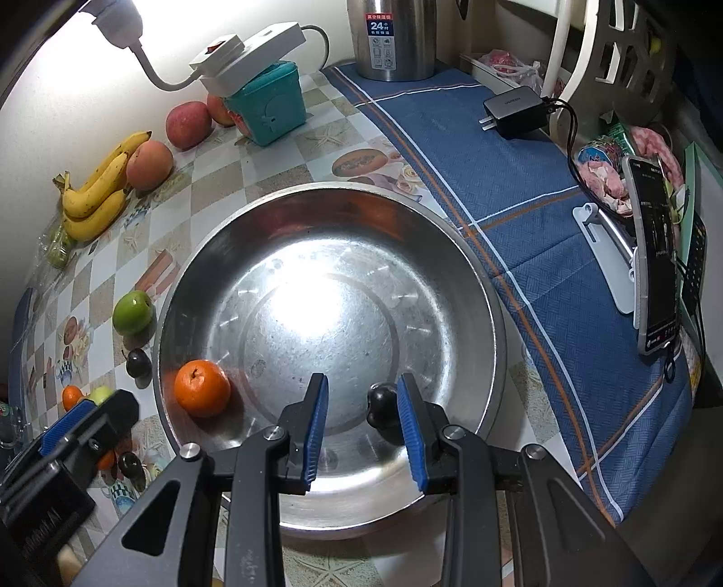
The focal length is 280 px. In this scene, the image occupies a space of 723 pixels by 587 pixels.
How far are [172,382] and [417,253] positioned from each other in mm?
198

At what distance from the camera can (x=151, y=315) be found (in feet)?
0.653

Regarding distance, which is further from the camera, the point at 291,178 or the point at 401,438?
the point at 291,178

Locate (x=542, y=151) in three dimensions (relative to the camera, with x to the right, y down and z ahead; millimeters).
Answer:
(209, -182, 227)

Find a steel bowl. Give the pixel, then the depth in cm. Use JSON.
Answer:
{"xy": [452, 253], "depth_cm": 16.4}

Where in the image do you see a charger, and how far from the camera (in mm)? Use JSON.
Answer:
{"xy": [515, 111], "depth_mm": 200}

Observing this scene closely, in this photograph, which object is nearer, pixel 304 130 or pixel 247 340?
pixel 247 340

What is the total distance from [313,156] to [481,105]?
0.234 meters

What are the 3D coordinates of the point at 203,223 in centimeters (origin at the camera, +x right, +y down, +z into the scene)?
(-15.5, -8.6, 23.4)

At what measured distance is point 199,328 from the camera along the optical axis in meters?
0.190

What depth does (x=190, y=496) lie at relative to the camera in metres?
0.048

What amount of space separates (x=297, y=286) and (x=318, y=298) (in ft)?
0.062

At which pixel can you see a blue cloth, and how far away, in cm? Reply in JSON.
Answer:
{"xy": [542, 217], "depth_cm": 19.8}

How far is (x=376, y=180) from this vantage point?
225mm

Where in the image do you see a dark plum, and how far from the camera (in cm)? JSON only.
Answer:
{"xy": [383, 398], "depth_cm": 14.8}

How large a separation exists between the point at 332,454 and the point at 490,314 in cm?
12.8

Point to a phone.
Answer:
[653,258]

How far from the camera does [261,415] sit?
0.172 m

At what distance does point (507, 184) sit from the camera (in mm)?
213

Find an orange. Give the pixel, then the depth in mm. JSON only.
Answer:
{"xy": [201, 387], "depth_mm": 149}

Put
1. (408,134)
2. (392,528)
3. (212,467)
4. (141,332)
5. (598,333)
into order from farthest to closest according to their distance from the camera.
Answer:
(408,134) → (141,332) → (598,333) → (392,528) → (212,467)

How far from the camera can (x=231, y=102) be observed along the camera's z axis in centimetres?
20.2

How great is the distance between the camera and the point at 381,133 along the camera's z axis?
0.248 metres
